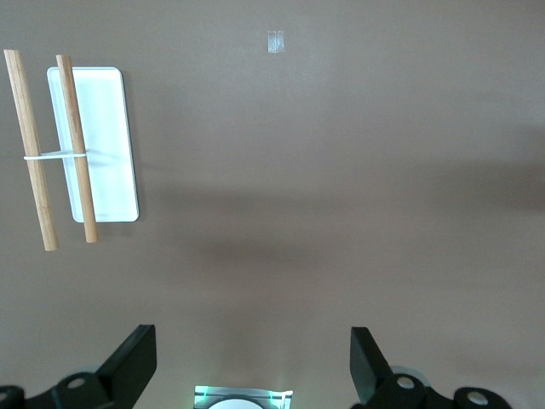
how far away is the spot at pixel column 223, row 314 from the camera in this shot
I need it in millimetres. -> From where the picture was taken, the spot at pixel column 223, row 314 is about 607 mm away.
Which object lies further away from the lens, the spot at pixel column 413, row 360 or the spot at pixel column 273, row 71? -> Seen from the camera, of the spot at pixel column 413, row 360 and the spot at pixel column 273, row 71 the further one is the spot at pixel column 413, row 360.
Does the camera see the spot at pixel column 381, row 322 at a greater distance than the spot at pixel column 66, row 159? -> yep
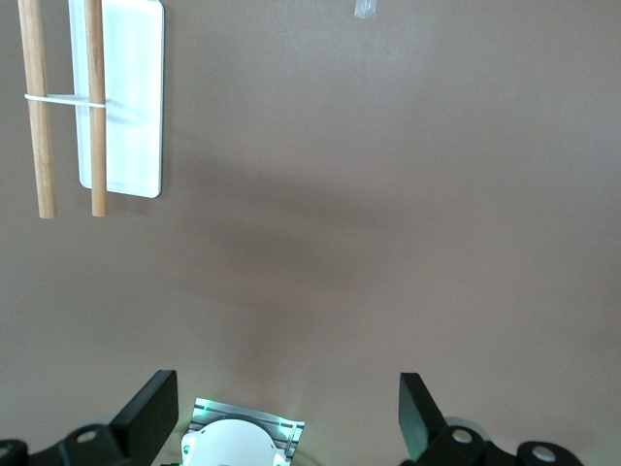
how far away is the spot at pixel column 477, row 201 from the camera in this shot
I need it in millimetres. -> From where the picture was taken, the spot at pixel column 477, row 201 is about 516 mm away.
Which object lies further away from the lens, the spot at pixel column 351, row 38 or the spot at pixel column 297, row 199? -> Seen from the camera, of the spot at pixel column 351, row 38 and the spot at pixel column 297, row 199 the further one is the spot at pixel column 297, row 199.
